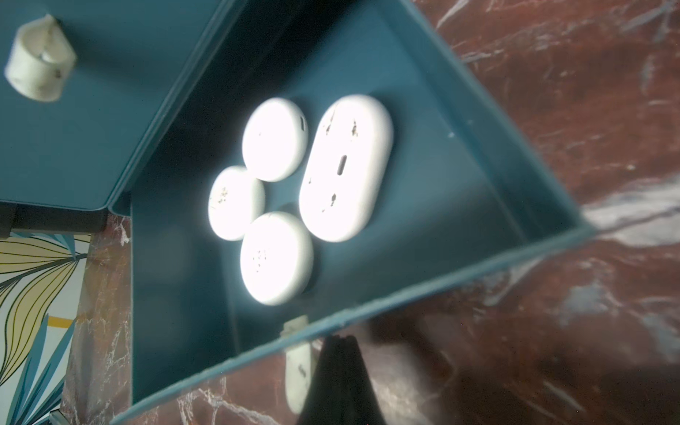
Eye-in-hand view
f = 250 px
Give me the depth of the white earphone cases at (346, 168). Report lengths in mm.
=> It's 107 mm away.
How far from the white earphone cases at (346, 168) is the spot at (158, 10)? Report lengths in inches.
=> About 3.3 in.
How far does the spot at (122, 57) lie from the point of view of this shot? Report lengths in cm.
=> 8.8 cm, roughly.
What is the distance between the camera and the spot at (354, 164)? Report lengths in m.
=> Its depth is about 0.106 m.
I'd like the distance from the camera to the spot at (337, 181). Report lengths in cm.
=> 10.9 cm or so.
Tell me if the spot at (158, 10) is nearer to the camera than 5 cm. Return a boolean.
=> false
